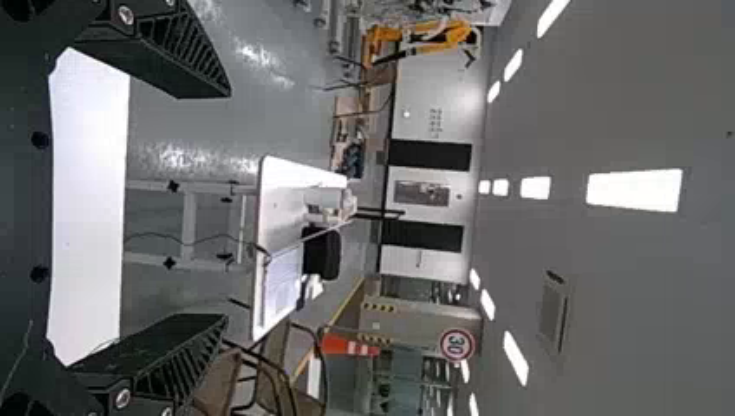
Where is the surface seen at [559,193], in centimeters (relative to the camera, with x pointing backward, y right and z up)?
(-426.2, 218.0, 15.2)

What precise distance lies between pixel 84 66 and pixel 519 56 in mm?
7612

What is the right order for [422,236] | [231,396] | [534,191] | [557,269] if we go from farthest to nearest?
[422,236]
[534,191]
[557,269]
[231,396]

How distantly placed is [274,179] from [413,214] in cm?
910.3

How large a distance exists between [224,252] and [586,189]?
3.246 metres

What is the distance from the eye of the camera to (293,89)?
3252 mm

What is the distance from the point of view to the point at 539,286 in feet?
14.952

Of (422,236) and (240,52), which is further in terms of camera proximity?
(422,236)

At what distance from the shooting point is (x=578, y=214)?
145.81 inches

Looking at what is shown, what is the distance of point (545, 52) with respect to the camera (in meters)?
5.357

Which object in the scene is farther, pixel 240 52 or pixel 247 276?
pixel 247 276

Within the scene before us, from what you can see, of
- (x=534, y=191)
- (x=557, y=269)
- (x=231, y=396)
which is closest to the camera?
(x=231, y=396)

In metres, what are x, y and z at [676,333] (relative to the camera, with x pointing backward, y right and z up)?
(-2.135, 1.776, -0.732)

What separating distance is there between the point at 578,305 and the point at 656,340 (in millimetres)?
1155

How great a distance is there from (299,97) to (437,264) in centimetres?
757.8

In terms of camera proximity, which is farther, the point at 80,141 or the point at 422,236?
the point at 422,236

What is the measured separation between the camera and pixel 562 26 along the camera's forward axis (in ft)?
15.585

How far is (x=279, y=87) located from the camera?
9.770 feet

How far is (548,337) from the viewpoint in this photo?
4041 millimetres

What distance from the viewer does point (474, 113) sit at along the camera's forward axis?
968.1cm

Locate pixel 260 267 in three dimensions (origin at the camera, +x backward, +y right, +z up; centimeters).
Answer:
(-117.7, -33.6, -19.3)

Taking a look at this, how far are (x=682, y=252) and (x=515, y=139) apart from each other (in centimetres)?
467.9

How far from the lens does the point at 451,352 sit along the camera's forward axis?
478.7cm
